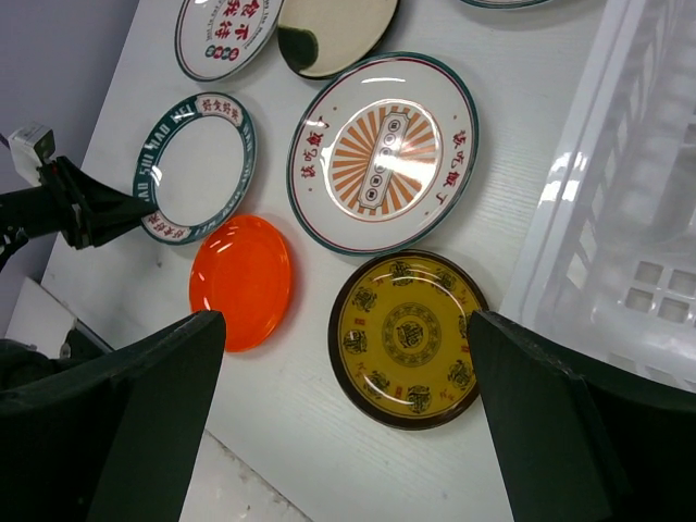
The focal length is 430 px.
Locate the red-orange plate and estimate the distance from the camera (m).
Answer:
(243, 281), 0.474 m

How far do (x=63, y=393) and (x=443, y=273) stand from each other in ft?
1.035

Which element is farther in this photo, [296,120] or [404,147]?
[296,120]

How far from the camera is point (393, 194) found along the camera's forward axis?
0.402m

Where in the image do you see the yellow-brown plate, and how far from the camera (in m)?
(408,337), 0.372 m

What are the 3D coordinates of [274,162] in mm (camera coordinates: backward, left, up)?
(-487, 79, 110)

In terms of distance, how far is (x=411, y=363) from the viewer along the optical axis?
36.7 cm

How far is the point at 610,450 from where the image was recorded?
2.71 inches

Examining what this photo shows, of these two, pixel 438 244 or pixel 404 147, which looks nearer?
pixel 438 244

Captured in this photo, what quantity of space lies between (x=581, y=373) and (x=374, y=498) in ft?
1.107

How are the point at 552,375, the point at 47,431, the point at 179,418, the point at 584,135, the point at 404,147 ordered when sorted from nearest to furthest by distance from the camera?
the point at 47,431
the point at 552,375
the point at 179,418
the point at 584,135
the point at 404,147

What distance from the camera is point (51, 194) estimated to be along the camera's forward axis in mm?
483

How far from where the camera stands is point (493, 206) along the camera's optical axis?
1.166 feet

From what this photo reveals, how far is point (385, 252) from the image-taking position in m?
0.380

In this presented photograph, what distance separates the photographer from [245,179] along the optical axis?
1.605 feet

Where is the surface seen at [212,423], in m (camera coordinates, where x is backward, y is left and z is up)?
(-0.475, 0.147, -0.183)

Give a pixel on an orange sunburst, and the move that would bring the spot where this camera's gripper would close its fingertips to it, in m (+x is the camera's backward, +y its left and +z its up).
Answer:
(383, 150), offset (-0.266, -0.038, 0.126)

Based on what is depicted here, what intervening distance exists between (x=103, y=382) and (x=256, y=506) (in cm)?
41.4

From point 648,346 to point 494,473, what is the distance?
144 millimetres

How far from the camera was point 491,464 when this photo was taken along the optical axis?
1.068 feet
